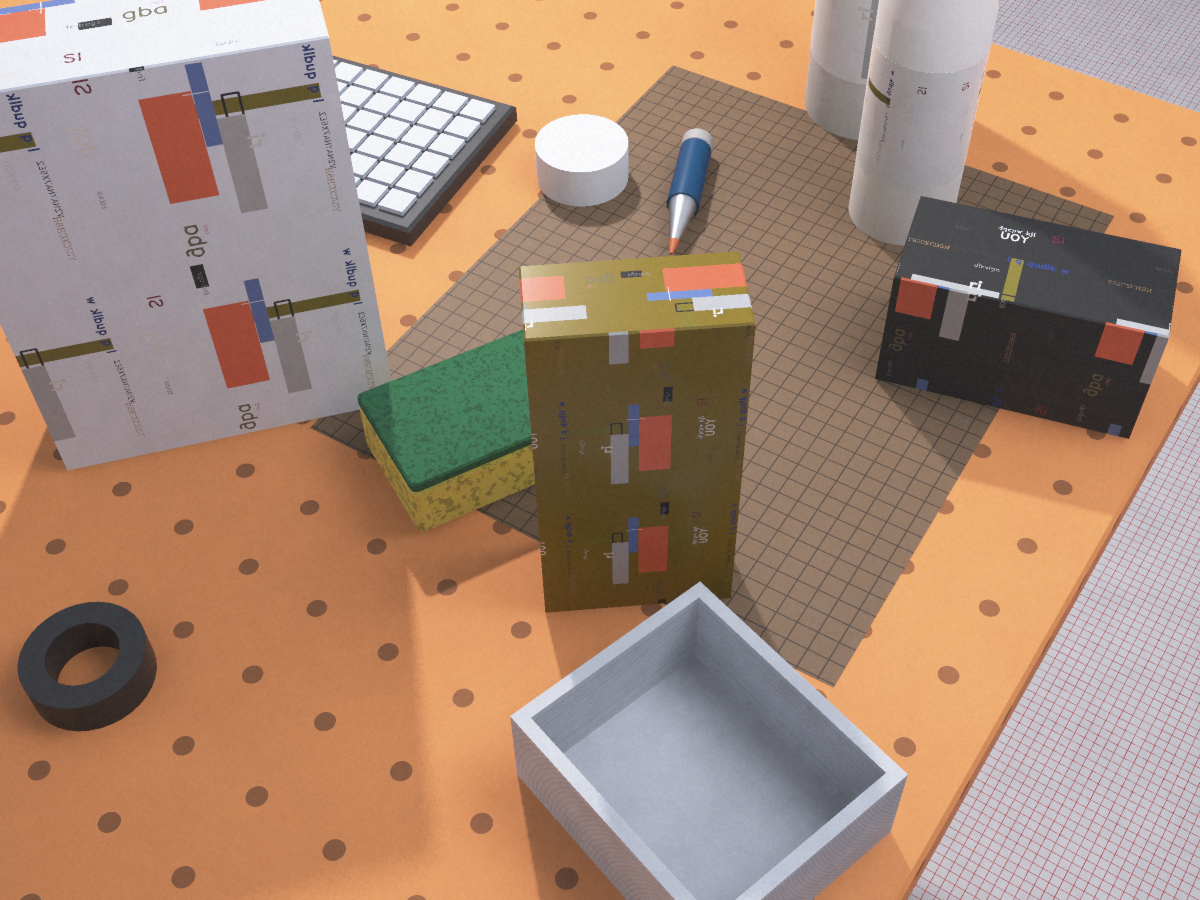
Query: What distance is the cap at 582,160 from the camera at?
Result: 32.8 in
Query: What depth would a depth sensor at the camera report for the marker at 688,182?
Result: 32.6 in
Query: Could you estimate how far the box at 1028,315 is from the camera?
Result: 26.9 in
Query: Tell me if the spot at 598,314 is nearer to the camera than 10 in. (yes/no)
Result: No
Query: What's the z-distance of the spot at 1155,725 from the camera?
Result: 66.0 in
Query: Quick one: depth of the spot at 852,113?
Result: 34.2 in
Query: From the camera's point of view, is the spot at 588,163 or the spot at 108,377 farther away?
Result: The spot at 588,163
Query: the depth at the spot at 651,854?
Result: 20.8 in
